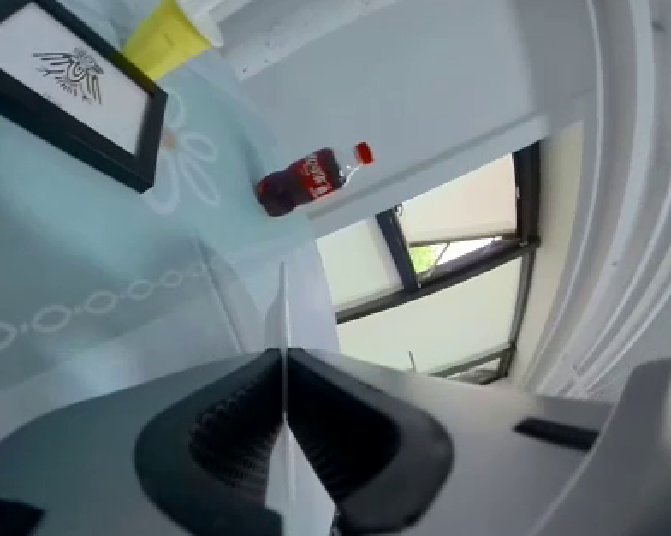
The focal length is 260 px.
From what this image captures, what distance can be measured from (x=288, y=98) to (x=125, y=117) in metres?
0.641

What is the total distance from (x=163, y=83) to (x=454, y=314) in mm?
2315

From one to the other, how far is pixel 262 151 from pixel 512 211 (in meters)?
1.709

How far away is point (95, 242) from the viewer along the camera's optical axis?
0.326ft

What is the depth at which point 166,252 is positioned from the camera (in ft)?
0.494

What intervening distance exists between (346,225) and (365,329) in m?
1.312

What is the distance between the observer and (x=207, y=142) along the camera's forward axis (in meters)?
0.239

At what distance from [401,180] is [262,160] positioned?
23.83 inches

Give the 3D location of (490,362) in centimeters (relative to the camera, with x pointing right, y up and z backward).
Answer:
(187.2, -114.9, -301.3)

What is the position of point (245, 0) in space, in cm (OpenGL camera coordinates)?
(-14.4, 50.8, -31.8)

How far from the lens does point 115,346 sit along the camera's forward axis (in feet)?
0.329

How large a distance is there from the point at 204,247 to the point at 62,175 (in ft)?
0.388

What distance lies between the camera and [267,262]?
29.7cm

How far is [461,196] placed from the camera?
1511 millimetres

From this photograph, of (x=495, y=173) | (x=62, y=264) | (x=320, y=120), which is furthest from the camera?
(x=495, y=173)

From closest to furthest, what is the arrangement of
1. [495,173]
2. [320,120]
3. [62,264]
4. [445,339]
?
[62,264]
[320,120]
[495,173]
[445,339]

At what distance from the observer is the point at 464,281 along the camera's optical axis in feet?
6.039

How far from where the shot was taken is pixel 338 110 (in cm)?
68.4

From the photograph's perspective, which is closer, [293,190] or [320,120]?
[293,190]

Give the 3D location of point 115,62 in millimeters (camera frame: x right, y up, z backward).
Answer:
(-158, 152, -110)

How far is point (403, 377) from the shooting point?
91mm

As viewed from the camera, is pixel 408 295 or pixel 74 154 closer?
pixel 74 154

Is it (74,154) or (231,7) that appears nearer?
(74,154)
